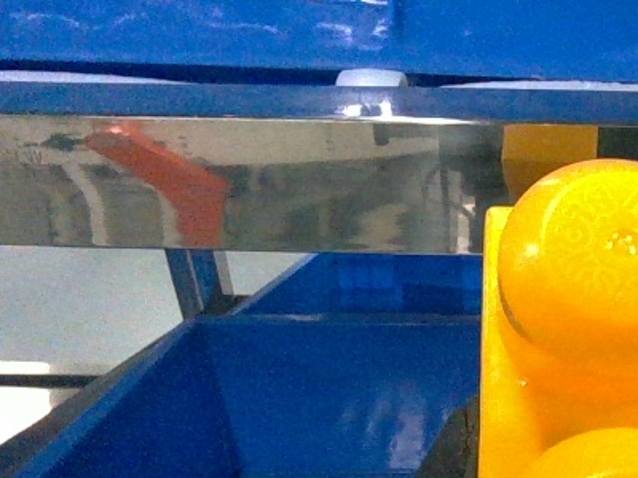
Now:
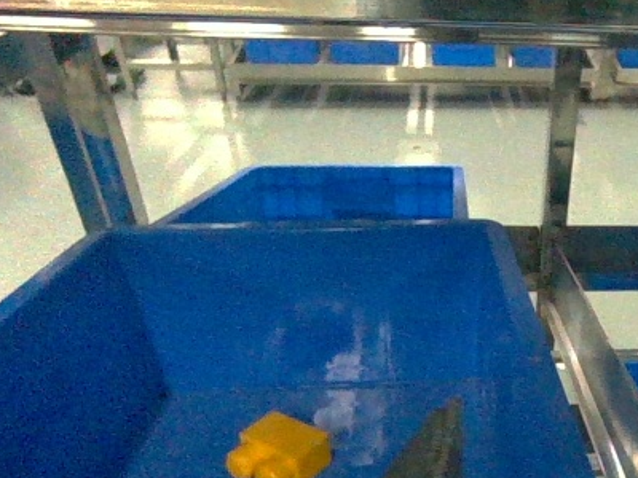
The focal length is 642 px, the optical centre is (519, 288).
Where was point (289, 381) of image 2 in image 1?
[357, 465]
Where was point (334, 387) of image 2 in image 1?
[396, 474]
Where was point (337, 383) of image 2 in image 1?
[400, 469]
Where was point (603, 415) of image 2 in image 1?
out of view
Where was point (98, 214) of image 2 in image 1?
[190, 285]
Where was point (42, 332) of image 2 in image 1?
[136, 422]
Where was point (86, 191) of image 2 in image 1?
[182, 264]
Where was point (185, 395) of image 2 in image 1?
[258, 475]
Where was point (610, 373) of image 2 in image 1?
out of view
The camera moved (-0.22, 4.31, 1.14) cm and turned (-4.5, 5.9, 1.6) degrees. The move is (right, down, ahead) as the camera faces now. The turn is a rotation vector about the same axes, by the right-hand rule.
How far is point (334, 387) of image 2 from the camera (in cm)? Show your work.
Match in image 1: (396, 474)
Lens distortion: small
Without the rotation = (396, 474) rotated by (4.5, -5.9, -1.6) degrees = (334, 429)
Parallax in y = 429 - 387 = 42 px
Pixels from centre = 429 - 288 = 141 px
Depth = (focal length * move down - pixels from centre * move ahead) / parallax = (642 * 4.31 - 141 * 1.14) / 42 = (2767.02 - 160.74) / 42 = 2606.28 / 42 = 62.1 cm
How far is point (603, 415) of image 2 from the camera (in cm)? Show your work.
Match in image 1: out of view, so can't triangulate
Depth ≈ 66.9 cm
